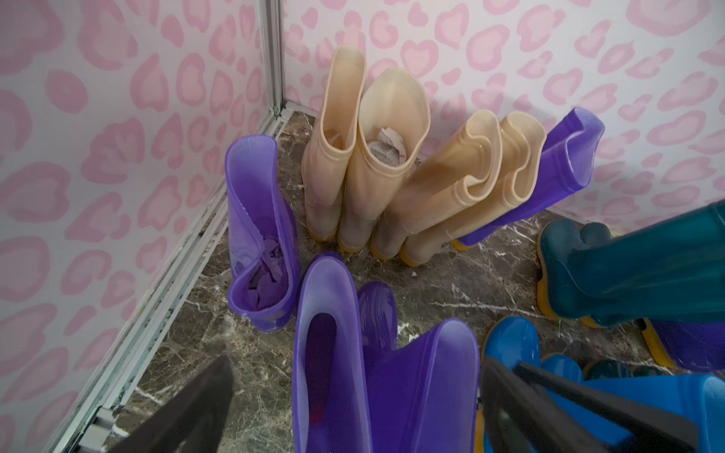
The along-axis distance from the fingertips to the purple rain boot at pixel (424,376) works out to 5.3 cm.
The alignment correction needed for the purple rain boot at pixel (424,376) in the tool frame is 5.0 cm to the right and 8.2 cm down.
